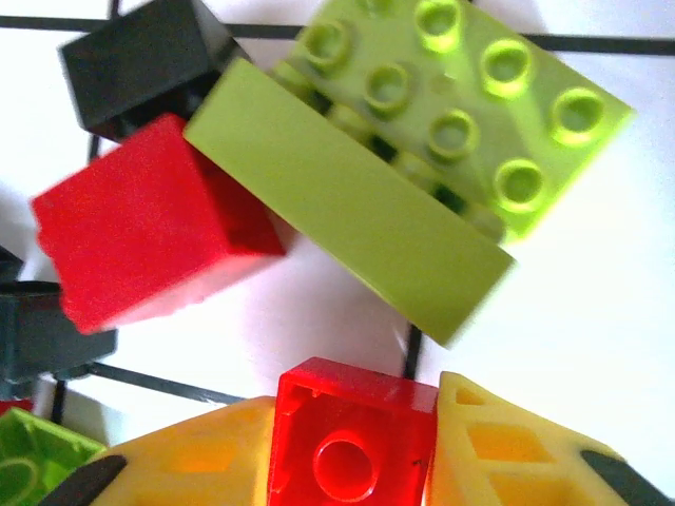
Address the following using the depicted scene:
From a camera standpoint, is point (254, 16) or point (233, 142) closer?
point (233, 142)

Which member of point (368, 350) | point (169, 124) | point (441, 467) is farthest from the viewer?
point (368, 350)

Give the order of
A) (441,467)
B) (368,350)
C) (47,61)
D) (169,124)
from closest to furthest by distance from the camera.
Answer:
(441,467), (169,124), (368,350), (47,61)

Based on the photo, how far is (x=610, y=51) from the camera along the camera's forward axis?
0.307 feet

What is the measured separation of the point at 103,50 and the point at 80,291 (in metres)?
0.050

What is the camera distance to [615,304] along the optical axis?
0.302ft

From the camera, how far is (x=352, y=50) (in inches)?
3.37

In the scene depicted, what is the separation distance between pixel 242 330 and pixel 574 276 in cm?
8.2

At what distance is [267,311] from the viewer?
0.109 meters

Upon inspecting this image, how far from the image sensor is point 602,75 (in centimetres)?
9.4

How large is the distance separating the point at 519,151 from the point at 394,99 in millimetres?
26

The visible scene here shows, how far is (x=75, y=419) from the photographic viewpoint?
0.121 meters

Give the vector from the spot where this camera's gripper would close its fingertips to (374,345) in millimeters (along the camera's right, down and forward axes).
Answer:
(7, -13, 10)

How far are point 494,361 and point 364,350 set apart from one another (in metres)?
0.031

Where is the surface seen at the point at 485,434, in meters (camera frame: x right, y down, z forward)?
(0.025, 0.030, 0.070)

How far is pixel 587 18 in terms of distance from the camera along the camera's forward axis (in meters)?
0.095

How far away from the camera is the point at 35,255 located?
0.126 meters

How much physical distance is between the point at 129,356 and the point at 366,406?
0.074 meters

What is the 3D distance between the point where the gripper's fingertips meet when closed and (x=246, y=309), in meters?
0.038

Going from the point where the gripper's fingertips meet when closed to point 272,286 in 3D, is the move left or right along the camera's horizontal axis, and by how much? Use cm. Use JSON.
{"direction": "left", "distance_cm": 1.9}

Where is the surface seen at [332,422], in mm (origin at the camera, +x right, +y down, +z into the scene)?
(-1, 33, 84)

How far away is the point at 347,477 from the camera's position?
81 mm

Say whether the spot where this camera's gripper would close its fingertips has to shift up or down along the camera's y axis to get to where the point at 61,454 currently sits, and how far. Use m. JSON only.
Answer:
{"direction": "down", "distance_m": 0.019}

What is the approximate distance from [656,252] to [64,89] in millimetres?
164

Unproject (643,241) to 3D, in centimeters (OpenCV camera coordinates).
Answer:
(6.8, -0.3, 9.1)

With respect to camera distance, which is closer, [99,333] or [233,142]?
[233,142]

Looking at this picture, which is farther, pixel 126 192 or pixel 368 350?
pixel 368 350
